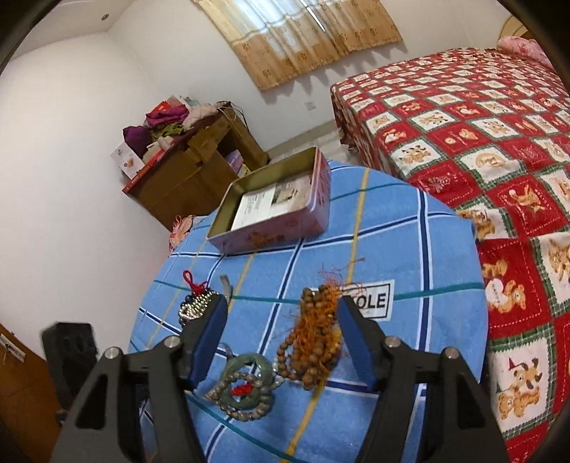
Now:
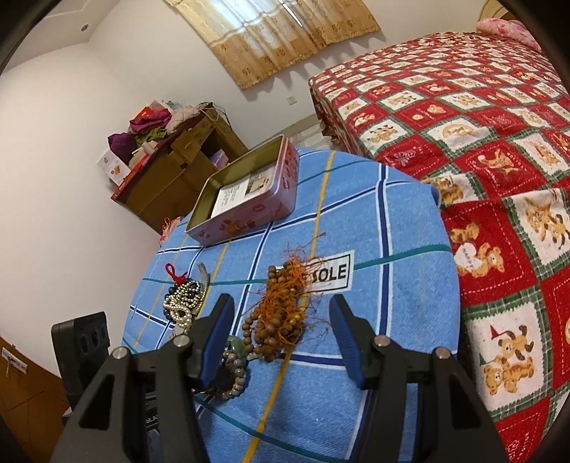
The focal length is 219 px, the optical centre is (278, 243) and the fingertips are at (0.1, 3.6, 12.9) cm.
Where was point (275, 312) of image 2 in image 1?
[315, 340]
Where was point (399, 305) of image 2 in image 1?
[437, 339]
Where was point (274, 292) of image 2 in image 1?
[313, 318]
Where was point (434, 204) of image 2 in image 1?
[474, 241]
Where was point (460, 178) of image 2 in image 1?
[494, 213]
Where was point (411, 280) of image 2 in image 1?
[449, 315]
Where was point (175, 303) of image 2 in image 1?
[193, 314]
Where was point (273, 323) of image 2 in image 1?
[315, 353]
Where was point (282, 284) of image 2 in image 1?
[320, 310]
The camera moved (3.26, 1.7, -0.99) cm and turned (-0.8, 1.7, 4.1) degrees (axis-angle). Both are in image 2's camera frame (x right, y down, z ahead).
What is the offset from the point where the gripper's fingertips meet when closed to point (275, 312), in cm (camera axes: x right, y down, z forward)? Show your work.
Same point in image 1: (315, 340)
Lens distortion: too large to triangulate
Depth by eye ≈ 17.0 cm
Right of the camera ≈ -0.3 cm
Down from the camera ≈ 5.5 cm
From the fingertips = (right, down, depth) - fingertips = (-0.3, 5.5, 17.0) - (0.1, 3.6, 12.9) = (-0.4, 1.9, 4.1) cm
Between the fingers? no
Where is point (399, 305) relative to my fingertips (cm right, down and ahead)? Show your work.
Same point in image 1: (437, 339)
Lens distortion: too large to triangulate
Depth by eye ≈ 13.1 cm
Right of the camera ≈ 8.5 cm
Down from the camera ≈ 4.3 cm
From the fingertips = (right, down, depth) - fingertips = (8.5, 4.3, 13.1) - (0.1, 3.6, 12.9) = (8.4, 0.7, 0.2) cm
Between the fingers? no
